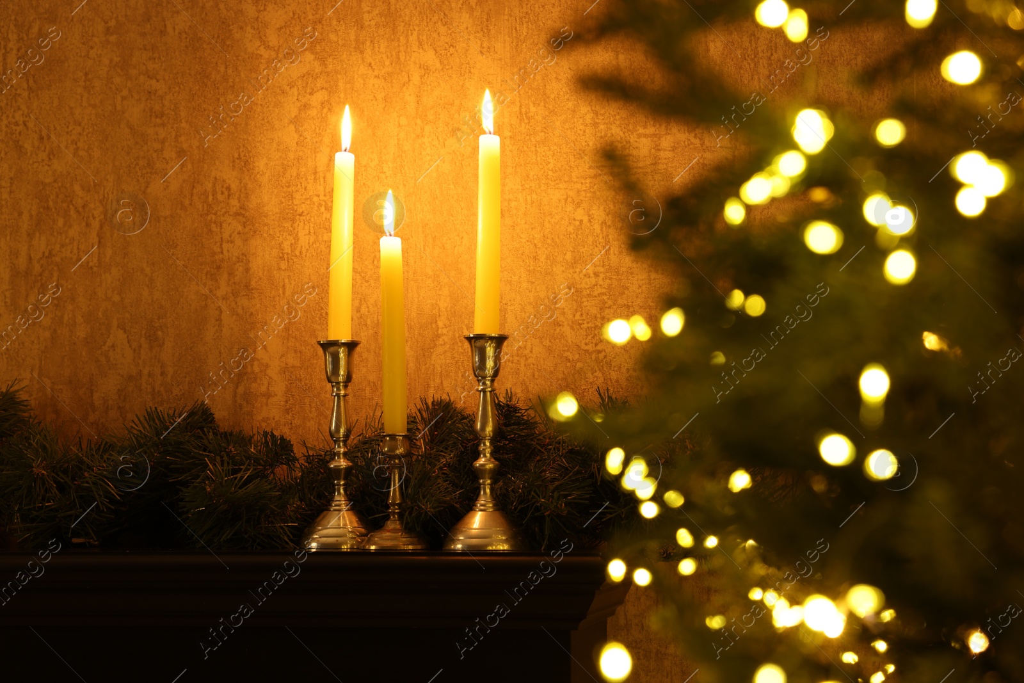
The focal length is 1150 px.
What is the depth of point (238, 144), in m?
1.405
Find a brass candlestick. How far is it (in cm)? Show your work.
Pixel: (486, 467)
Endpoints: (484, 549), (488, 336)
Size in the image = sqrt((488 - 484)^2 + (549 - 336)^2) = 213 px
True size: about 20.3 cm
Depth = focal length * true size / size in the image = 1150 * 20.3 / 213 = 109.6 cm
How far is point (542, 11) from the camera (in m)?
1.380
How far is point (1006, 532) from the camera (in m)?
0.749
